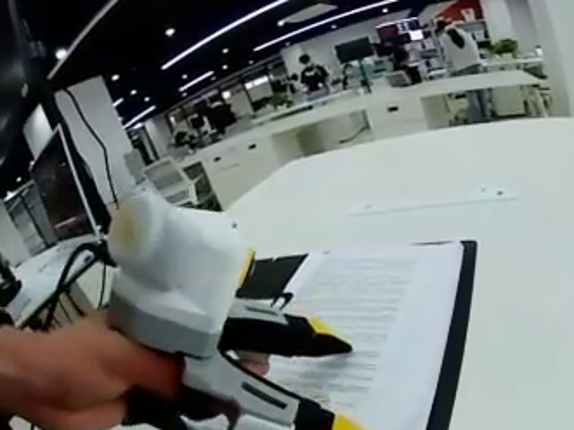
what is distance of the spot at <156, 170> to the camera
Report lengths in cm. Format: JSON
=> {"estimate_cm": 342.7}
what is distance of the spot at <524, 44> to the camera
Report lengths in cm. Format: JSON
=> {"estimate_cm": 536.7}
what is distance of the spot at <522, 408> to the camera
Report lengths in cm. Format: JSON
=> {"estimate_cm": 18.7}
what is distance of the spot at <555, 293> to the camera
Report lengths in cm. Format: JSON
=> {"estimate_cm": 27.2}
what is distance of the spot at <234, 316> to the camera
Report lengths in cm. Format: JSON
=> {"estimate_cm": 24.4}
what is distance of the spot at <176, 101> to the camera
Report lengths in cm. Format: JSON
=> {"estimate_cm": 576.8}
